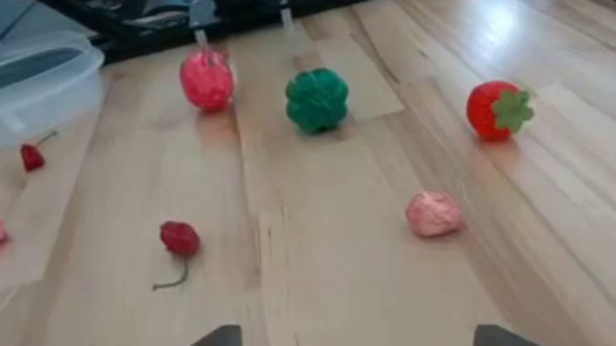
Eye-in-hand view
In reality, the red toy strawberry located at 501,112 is 3.7 cm wide.
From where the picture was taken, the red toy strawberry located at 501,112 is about 34.5 cm away.
